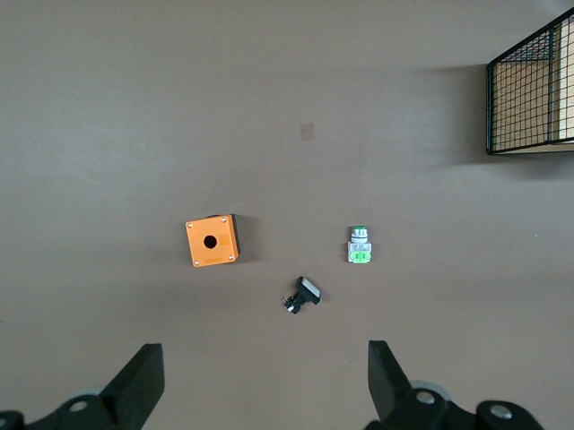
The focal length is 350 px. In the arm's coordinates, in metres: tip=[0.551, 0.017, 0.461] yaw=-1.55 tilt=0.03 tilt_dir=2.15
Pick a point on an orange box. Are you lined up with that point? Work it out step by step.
Orange box: pixel (212, 236)
Going straight down, the gripper lands at: (292, 225)
Error right in the picture ≈ -0.131 m
Error up in the picture ≈ -0.009 m
Picture right, in the arm's axes = (cos(yaw), sin(yaw)) = (cos(-1.55), sin(-1.55)) = (0.021, -1.000)
Picture up, in the arm's axes = (-sin(yaw), cos(yaw)) = (1.000, 0.021)
Move = error right · picture right + error up · picture up = -0.131 · (0.021, -1.000) + (-0.009) · (1.000, 0.021) = (-0.012, 0.131) m
Goal = tip + move = (0.551, 0.017) + (-0.012, 0.131) = (0.539, 0.148) m
Distance to move = √((-0.012)² + 0.131²) = 0.132 m
Lined up (within 0.02 m)? 0.132 ≥ 0.02, so no
